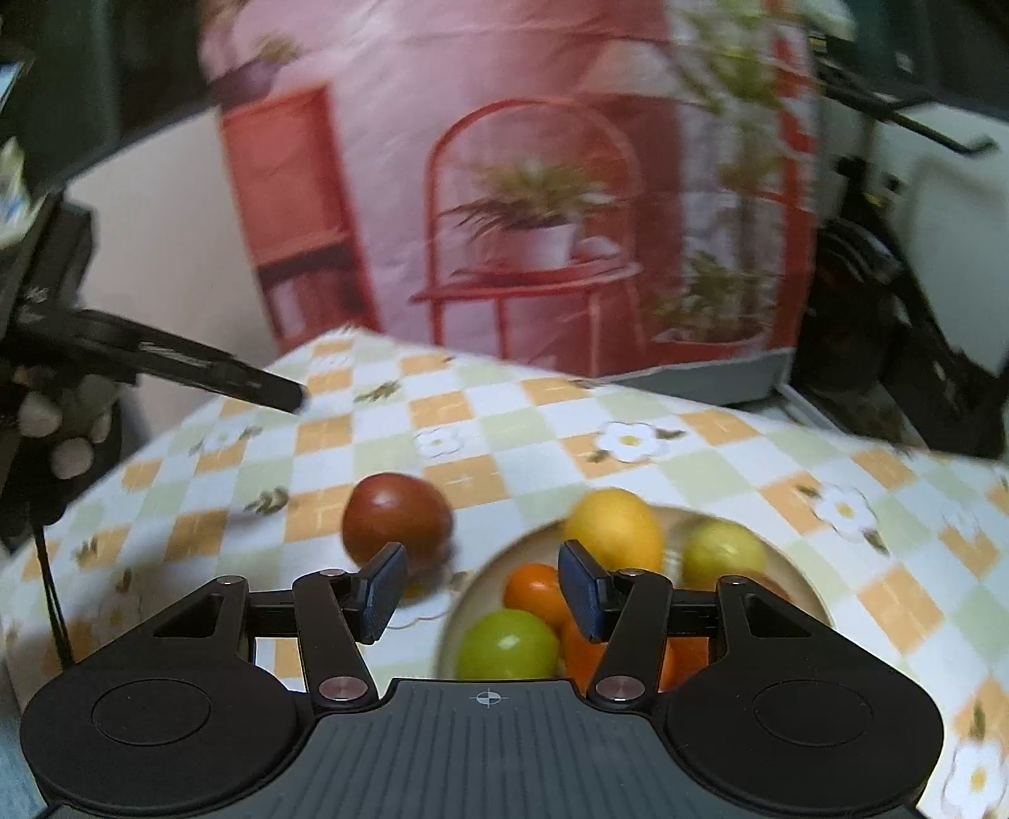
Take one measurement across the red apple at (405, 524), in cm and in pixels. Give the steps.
Real size ~ 6.1 cm
Edges: (343, 512), (450, 533)
Size in the image = sqrt((450 - 343)**2 + (533 - 512)**2) = 109 px
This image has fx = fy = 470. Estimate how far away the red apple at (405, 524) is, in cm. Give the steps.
Depth = focal length * real size / size in the image = 470 * 6.1 / 109 = 26.3 cm
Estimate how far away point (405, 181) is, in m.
0.72
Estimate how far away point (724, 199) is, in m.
0.81
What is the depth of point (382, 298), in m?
0.83
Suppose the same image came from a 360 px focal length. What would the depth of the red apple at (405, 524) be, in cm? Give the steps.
Depth = focal length * real size / size in the image = 360 * 6.1 / 109 = 20.1 cm
